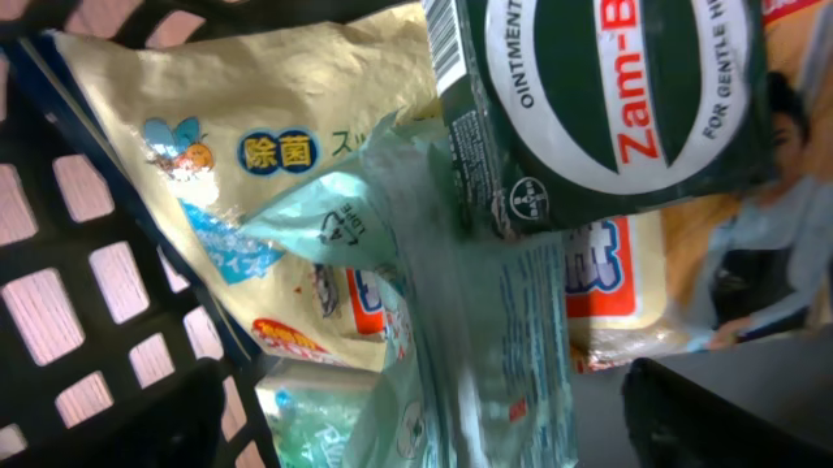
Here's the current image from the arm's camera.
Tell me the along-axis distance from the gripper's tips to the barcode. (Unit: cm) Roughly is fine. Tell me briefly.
About 3 cm, forward only.

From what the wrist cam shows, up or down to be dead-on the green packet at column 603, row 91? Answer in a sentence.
Head up to aim at the green packet at column 603, row 91.

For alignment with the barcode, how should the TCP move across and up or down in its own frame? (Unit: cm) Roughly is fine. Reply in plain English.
1 cm right and 7 cm up to line up with the barcode.

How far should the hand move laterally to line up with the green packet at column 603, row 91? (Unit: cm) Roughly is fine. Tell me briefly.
Close to 4 cm right.

